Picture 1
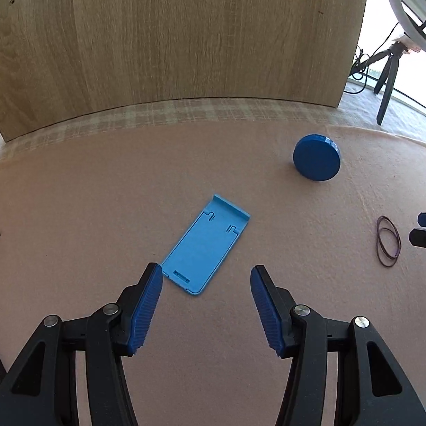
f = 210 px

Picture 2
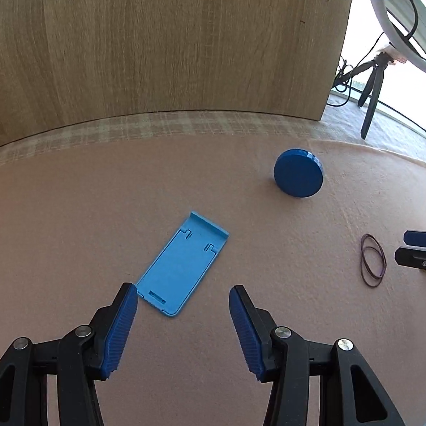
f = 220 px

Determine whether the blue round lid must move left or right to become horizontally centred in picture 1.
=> left
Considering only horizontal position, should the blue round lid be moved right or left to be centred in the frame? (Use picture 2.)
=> left
